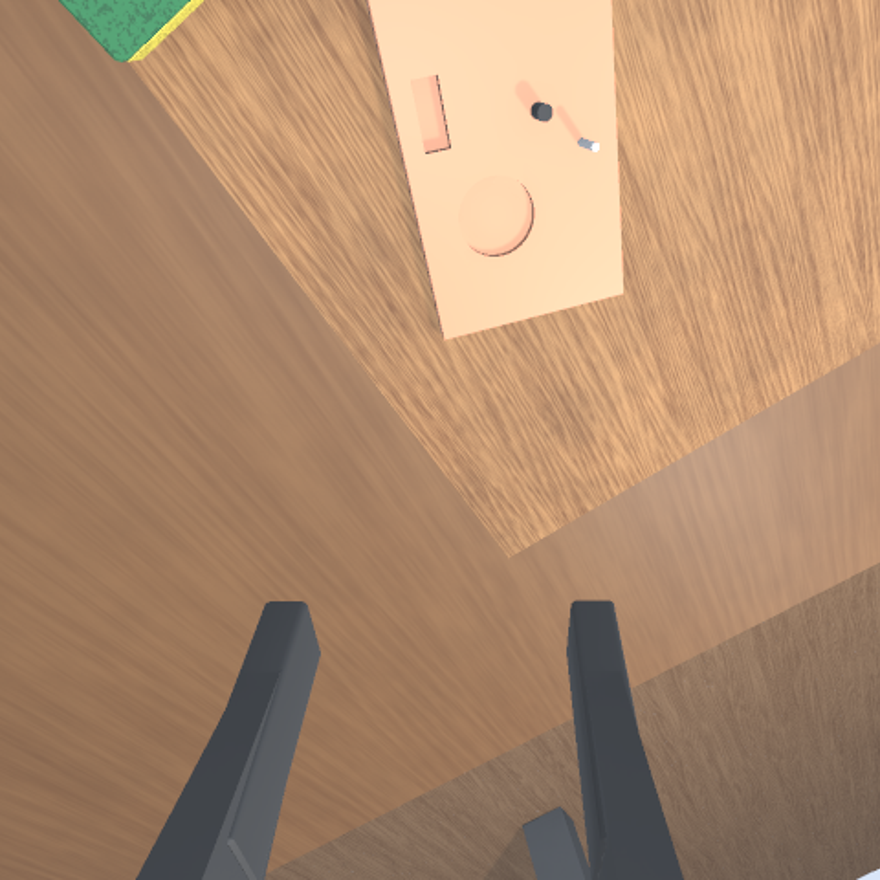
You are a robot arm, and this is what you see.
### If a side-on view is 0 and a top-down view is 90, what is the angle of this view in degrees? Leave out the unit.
56

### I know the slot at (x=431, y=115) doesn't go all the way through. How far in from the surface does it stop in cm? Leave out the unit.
0.6

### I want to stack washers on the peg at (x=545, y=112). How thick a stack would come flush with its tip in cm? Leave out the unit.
1.2

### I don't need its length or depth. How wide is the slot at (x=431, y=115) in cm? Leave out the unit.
1.3

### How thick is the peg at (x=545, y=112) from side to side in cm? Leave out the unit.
0.8

